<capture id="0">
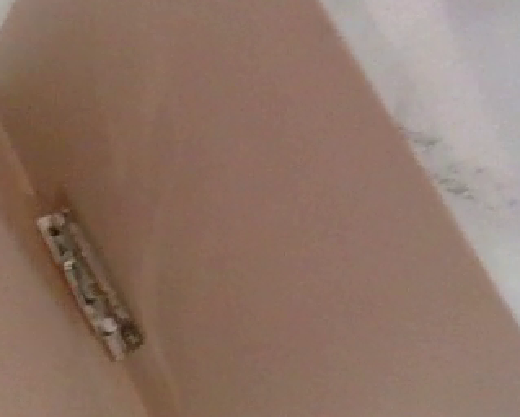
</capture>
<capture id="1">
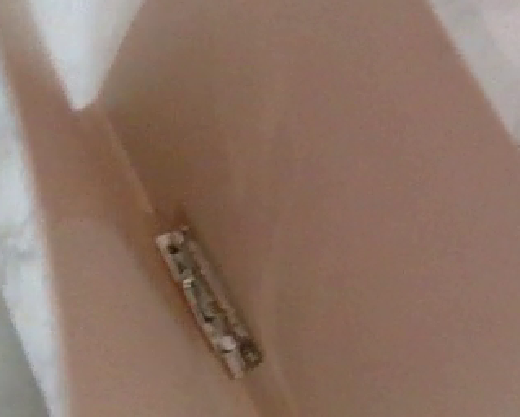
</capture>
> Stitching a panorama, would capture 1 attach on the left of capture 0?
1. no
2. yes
2.
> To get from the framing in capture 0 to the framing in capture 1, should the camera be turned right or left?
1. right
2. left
2.
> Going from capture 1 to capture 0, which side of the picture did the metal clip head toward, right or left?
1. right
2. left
2.
